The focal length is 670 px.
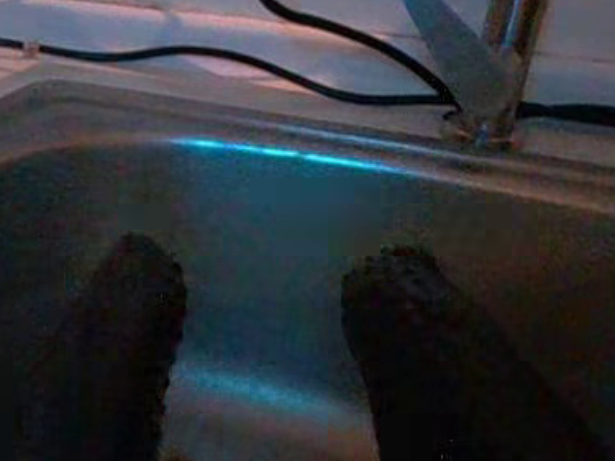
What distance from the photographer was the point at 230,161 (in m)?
0.337

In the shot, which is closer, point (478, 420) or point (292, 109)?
point (478, 420)

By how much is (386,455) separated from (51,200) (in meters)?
0.278

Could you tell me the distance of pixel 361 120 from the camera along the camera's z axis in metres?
0.358

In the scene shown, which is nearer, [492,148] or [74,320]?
[74,320]

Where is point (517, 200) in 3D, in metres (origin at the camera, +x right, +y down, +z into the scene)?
(0.098, -0.014, 0.323)

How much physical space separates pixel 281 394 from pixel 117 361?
1.038 ft

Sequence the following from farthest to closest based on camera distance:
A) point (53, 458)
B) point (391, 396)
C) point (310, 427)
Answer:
point (310, 427)
point (391, 396)
point (53, 458)

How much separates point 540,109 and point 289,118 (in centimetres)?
13.2

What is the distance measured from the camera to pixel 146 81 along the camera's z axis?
376 mm

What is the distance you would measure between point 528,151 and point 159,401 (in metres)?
0.298

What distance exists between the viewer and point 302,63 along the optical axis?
1.284 ft

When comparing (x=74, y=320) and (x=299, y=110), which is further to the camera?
(x=299, y=110)

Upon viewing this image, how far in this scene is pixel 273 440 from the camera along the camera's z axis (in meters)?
0.352

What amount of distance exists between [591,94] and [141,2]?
0.911 feet

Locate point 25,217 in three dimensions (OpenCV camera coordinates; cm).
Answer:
(-14.0, -0.6, 30.9)

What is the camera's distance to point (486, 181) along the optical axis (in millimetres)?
328

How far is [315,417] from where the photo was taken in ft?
1.196

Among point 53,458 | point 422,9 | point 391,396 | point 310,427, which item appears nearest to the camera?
point 53,458

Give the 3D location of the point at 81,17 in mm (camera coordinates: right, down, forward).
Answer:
(-150, -142, 416)

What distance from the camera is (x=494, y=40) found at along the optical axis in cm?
33.2

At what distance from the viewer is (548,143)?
13.57 inches
